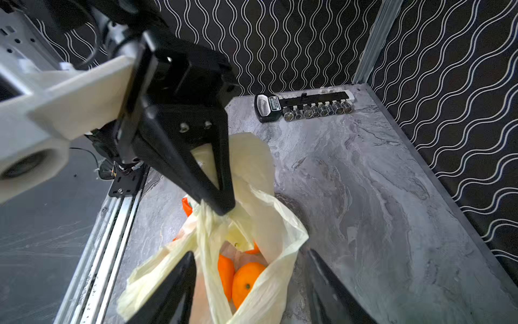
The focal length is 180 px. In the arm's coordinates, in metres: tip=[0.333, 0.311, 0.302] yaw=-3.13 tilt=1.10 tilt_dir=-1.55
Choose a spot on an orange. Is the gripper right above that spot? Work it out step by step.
Orange: pixel (245, 277)
Going straight down, the gripper lands at: (255, 291)
Offset right in the picture ≈ -0.016 m
Offset up in the picture ≈ 0.014 m
Picture right, in the arm's axes = (cos(yaw), sin(yaw)) = (cos(-3.13), sin(-3.13)) = (-1.000, -0.012)
Picture up, in the arm's axes = (-sin(yaw), cos(yaw)) = (0.012, -1.000)
Move = offset right × picture right + offset up × picture up = -0.016 × (-1.000, -0.012) + 0.014 × (0.012, -1.000) = (0.016, -0.014) m
Goal = tip + move = (0.333, 0.311) + (0.016, -0.014) = (0.349, 0.297) m
Length of the move = √(0.016² + (-0.014)²) = 0.021 m
Lined up (within 0.02 m)? 0.021 ≥ 0.02, so no
